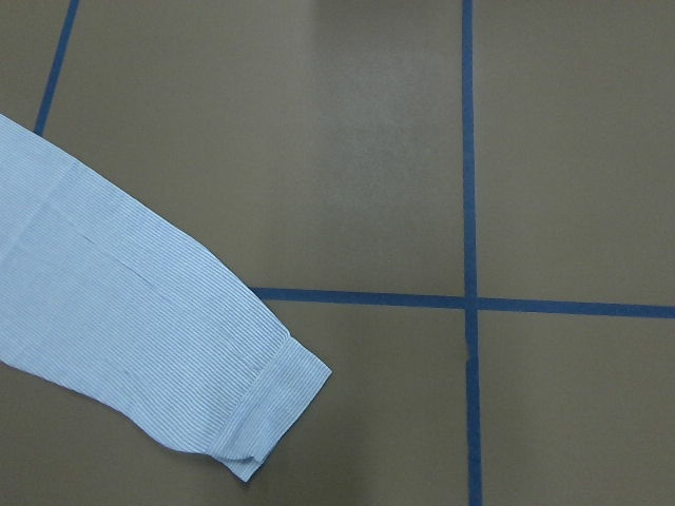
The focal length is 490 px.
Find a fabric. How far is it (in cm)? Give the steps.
Location: (120, 310)
Edge pixels: (69, 388), (175, 228)
Span in pixels = √((175 - 69)² + (388 - 228)²) = 192 px
True span ≈ 15.2 cm
Depth = focal length × true span / span in pixels = 490 × 15.2 / 192 = 38.8 cm
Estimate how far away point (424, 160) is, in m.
0.430
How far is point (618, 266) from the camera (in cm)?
39.6
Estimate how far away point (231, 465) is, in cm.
36.2
